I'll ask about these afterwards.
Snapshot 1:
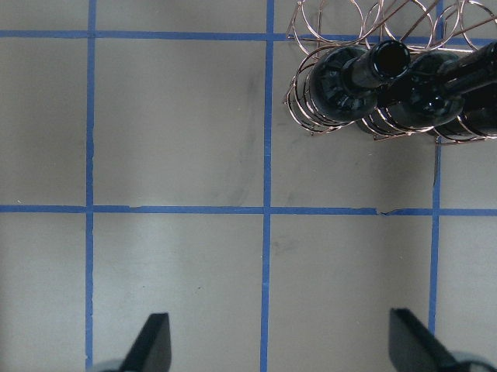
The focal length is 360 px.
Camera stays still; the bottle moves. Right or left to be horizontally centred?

Left

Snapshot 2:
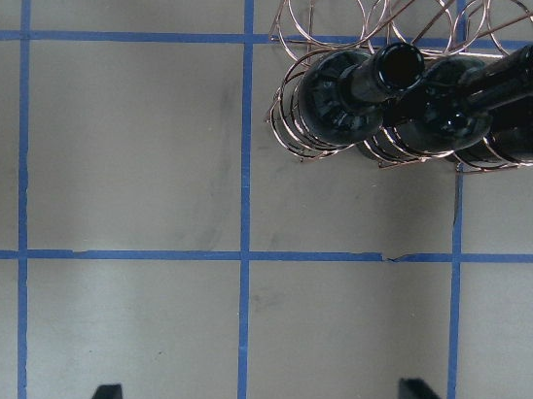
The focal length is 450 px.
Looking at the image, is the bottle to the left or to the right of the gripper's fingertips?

Right

